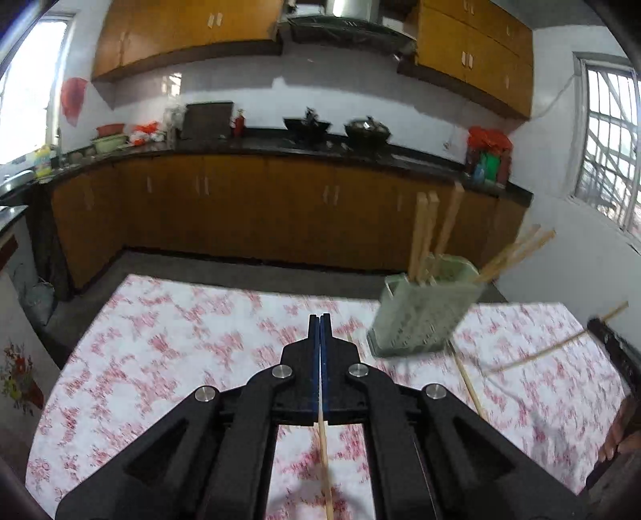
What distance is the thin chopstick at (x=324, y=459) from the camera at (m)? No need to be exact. 0.2 metres.
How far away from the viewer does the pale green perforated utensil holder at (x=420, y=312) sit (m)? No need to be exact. 0.3 metres.
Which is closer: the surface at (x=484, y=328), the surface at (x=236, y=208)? The surface at (x=484, y=328).
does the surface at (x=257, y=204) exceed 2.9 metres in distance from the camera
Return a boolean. False
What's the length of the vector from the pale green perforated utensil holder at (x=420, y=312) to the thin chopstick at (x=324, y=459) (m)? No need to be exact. 0.2 metres.
